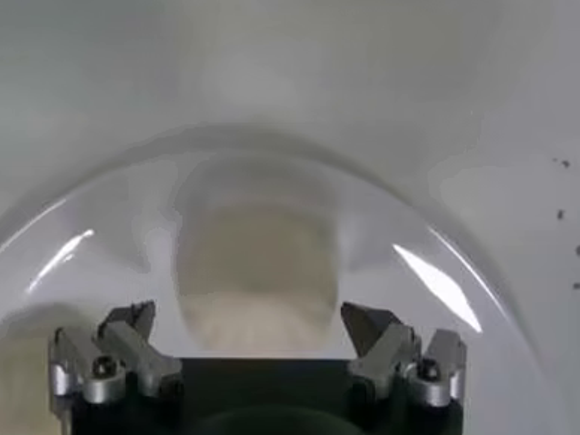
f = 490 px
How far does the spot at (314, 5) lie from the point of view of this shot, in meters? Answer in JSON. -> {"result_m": 0.300}
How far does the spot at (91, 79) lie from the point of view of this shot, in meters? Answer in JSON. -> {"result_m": 0.272}
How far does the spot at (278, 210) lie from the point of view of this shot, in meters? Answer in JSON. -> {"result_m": 0.259}
